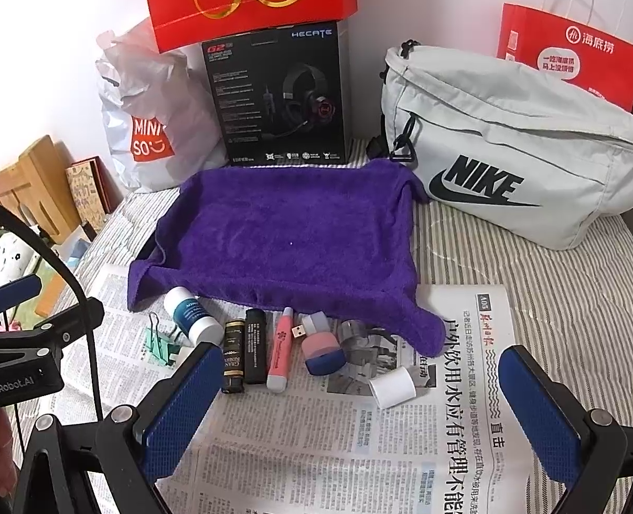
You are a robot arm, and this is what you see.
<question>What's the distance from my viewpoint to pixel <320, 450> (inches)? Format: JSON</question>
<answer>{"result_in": 9}</answer>
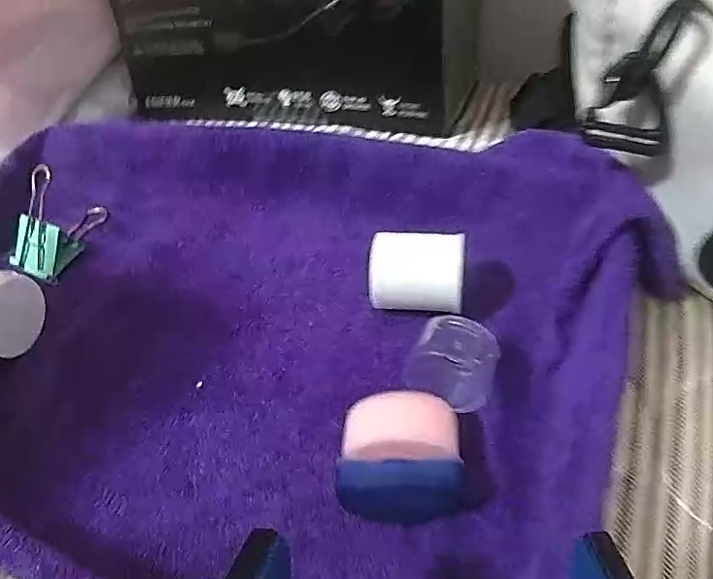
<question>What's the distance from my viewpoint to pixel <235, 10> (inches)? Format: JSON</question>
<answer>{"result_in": 12}</answer>
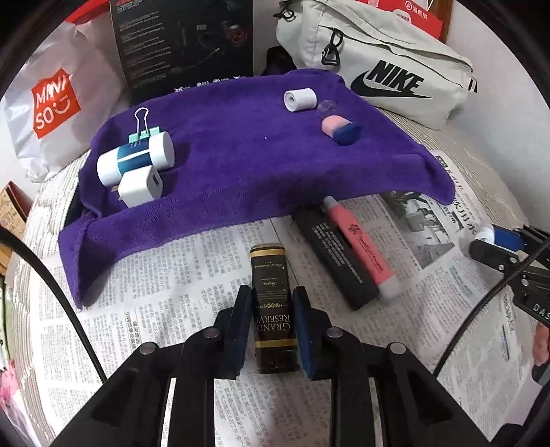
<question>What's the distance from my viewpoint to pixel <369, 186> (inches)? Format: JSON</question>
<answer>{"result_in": 6}</answer>
